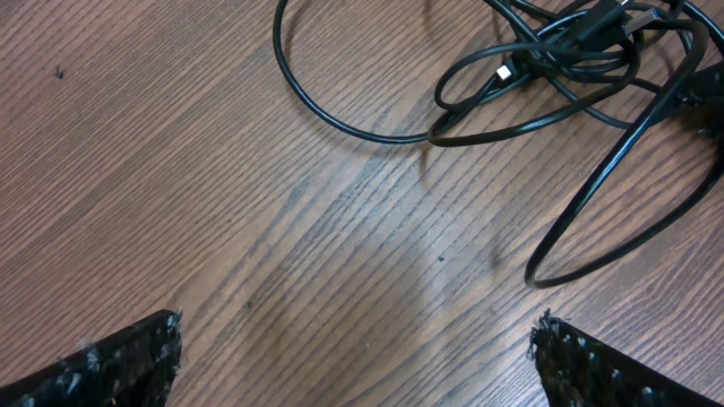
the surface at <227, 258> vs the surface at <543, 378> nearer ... surface at <543, 378>
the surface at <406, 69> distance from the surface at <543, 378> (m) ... 0.209
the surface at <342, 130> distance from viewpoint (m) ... 0.243
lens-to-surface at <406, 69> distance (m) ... 0.250
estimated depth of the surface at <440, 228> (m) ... 0.234
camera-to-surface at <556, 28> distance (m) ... 0.240
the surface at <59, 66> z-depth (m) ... 0.265
